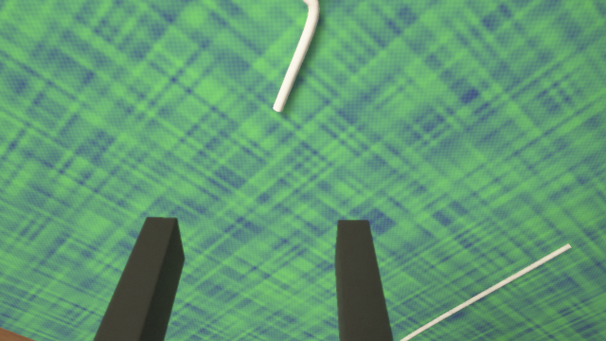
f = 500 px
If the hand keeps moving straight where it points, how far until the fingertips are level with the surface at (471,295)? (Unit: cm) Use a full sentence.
Looking down the gripper's axis, the fingertips are behind the surface at (471,295) by 13.0 cm.
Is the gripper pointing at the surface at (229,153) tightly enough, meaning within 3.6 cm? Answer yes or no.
No
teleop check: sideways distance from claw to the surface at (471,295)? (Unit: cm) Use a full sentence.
The sideways correction needed to align the end effector with the surface at (471,295) is 12.4 cm to the right.
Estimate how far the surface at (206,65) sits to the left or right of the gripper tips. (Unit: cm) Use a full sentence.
The lateral move that lines the hand up with the surface at (206,65) is 3.3 cm to the left.
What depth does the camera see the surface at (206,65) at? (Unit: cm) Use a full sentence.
The z-distance from the camera to the surface at (206,65) is 22.3 cm.
